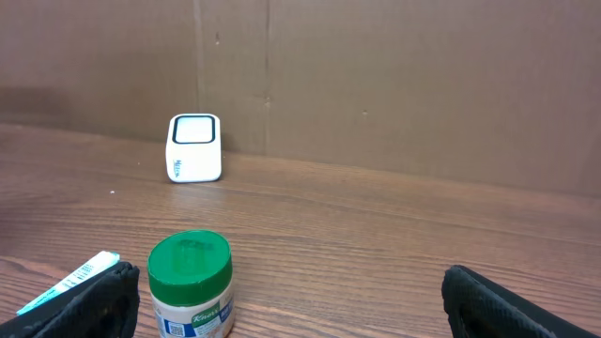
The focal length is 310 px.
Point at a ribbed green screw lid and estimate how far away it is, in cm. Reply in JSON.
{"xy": [191, 257], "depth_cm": 24.7}
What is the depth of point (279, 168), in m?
0.608
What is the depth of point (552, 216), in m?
0.503
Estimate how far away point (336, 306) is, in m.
0.313
